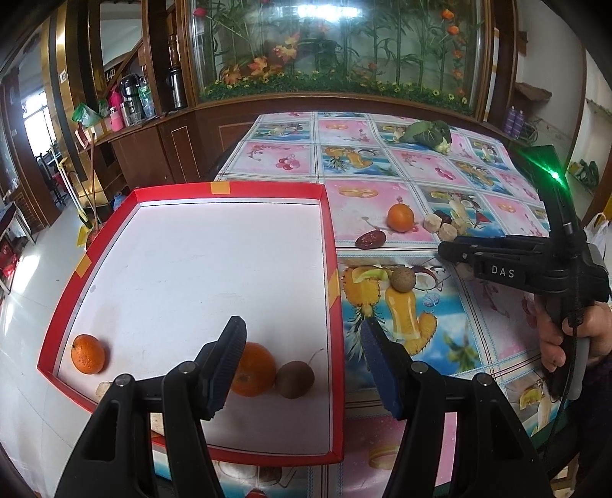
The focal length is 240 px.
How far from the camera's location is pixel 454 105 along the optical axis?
1.018 metres

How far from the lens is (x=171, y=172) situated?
1248mm

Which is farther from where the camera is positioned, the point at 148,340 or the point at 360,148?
the point at 360,148

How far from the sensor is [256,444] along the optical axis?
0.373 ft

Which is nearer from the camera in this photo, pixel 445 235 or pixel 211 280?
pixel 211 280

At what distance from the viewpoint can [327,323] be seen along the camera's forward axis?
17.6cm

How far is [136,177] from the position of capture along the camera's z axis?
1.238 metres

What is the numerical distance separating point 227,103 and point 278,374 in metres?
1.384

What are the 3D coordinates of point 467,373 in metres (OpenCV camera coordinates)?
(0.133, 0.092, 0.140)

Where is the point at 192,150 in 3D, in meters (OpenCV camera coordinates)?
(-0.697, -0.681, 1.253)

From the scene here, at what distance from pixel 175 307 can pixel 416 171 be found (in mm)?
410

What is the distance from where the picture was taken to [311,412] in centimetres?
13.1

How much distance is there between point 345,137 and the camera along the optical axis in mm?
470

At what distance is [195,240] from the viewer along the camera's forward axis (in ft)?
0.755

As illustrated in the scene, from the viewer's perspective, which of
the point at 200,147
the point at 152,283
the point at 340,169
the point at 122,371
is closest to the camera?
the point at 122,371

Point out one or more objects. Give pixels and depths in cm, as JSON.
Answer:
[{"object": "brown round fruit", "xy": [295, 379], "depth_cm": 13.1}, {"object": "red tray", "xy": [328, 245], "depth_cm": 20.9}]

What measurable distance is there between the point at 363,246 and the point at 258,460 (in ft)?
0.671

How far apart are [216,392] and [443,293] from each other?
0.208 meters
